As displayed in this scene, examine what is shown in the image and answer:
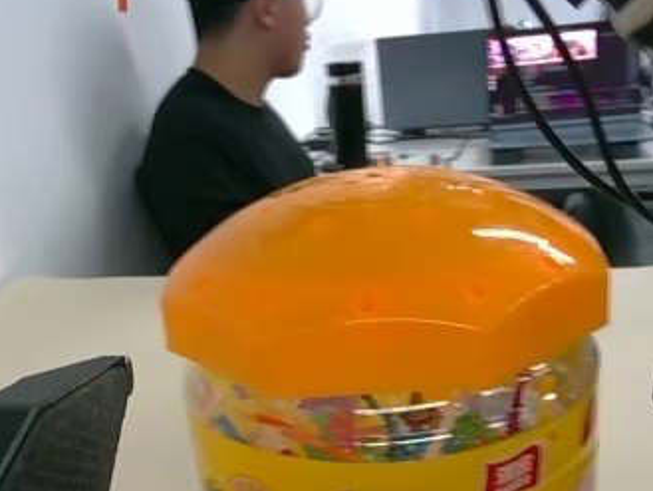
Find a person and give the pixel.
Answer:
(229,118)

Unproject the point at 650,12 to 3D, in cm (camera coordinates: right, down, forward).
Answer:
(13.3, -9.5, 33.1)

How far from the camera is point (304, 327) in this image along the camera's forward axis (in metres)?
0.203

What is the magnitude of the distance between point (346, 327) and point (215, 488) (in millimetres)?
76

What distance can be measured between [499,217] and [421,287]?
3.7cm

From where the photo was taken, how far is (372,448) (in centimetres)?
20.3

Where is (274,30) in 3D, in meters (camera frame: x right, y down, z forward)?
(-0.074, -0.303, 1.162)

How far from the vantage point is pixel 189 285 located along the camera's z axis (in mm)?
239

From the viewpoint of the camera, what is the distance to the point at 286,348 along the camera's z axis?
0.204m

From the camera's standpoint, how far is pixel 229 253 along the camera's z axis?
0.769 ft

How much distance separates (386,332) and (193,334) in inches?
2.41

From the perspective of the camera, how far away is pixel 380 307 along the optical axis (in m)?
0.199

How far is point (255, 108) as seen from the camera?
122.9cm

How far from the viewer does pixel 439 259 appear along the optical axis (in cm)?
20.5

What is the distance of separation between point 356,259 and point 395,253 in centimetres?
1.1
